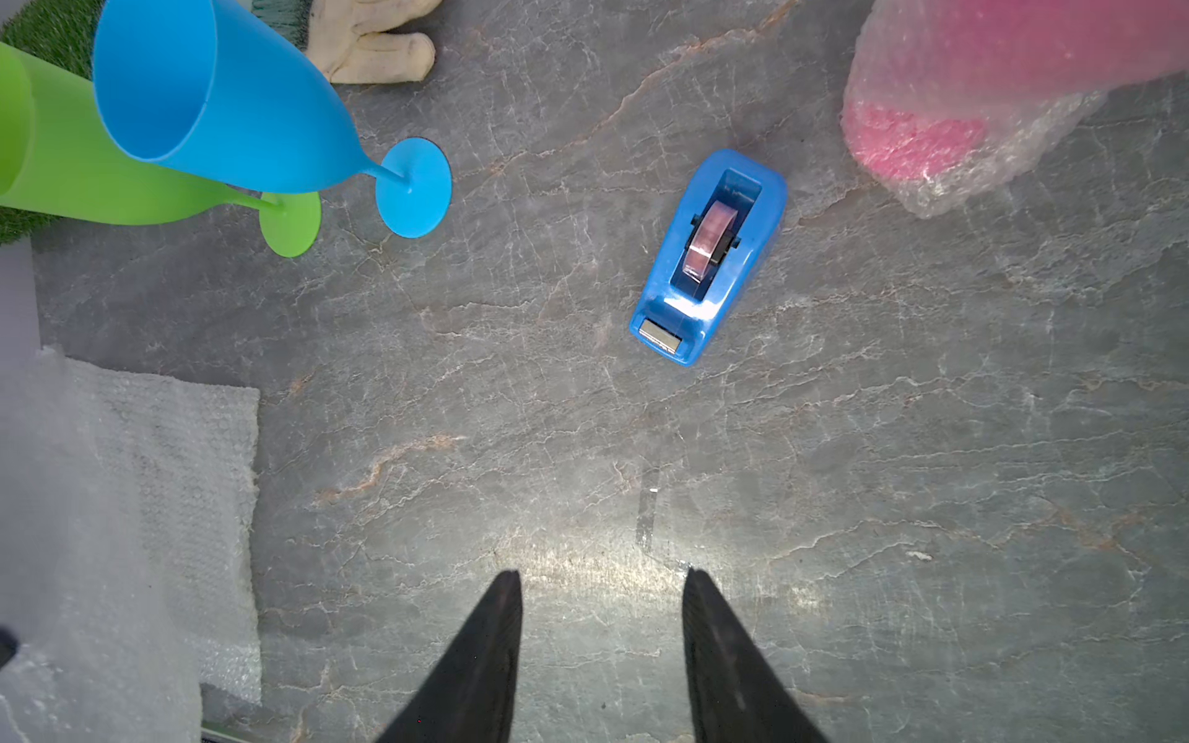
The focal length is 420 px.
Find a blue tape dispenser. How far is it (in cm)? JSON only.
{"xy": [724, 225], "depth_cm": 23.0}
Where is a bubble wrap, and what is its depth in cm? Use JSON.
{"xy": [126, 452], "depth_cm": 44.8}
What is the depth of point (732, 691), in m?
0.063
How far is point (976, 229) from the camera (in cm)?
24.5
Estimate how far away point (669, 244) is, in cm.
25.2
